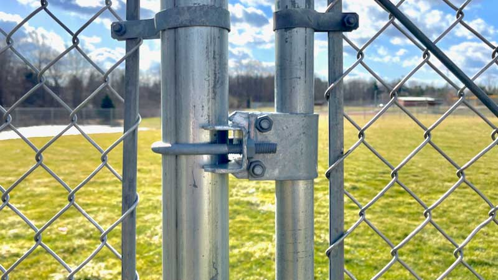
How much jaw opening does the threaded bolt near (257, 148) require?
1.1 centimetres
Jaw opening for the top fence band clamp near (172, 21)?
2.1 centimetres
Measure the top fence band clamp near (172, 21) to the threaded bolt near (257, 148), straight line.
16.3 centimetres
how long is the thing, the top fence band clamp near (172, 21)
12.6 centimetres
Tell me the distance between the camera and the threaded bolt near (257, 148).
59.9 centimetres
